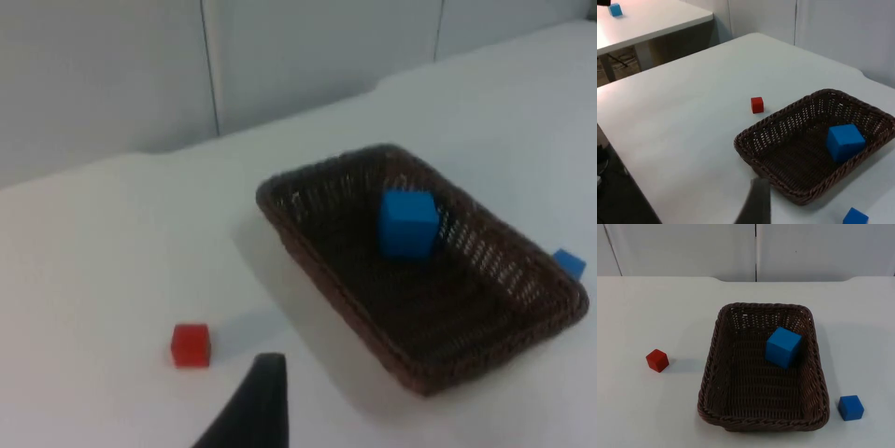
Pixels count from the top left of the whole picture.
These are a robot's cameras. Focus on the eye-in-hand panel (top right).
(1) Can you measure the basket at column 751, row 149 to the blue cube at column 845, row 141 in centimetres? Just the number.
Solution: 17.8
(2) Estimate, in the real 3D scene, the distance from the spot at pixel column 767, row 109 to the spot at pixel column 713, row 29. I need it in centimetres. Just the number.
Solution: 83.9
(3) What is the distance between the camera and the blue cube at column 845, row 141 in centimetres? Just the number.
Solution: 52.8
